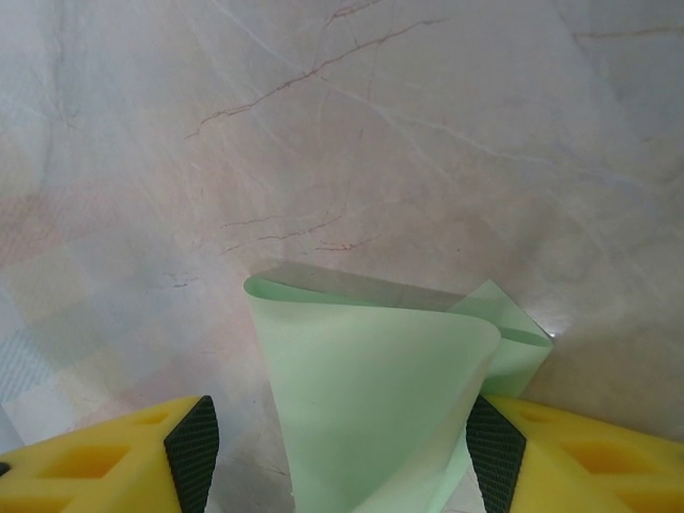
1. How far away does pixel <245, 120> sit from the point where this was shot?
Roughly 9.6 cm
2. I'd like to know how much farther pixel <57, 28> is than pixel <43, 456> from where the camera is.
Roughly 5.8 cm
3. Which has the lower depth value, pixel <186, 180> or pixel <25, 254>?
Pixel <186, 180>
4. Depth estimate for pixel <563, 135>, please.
Roughly 6.1 cm
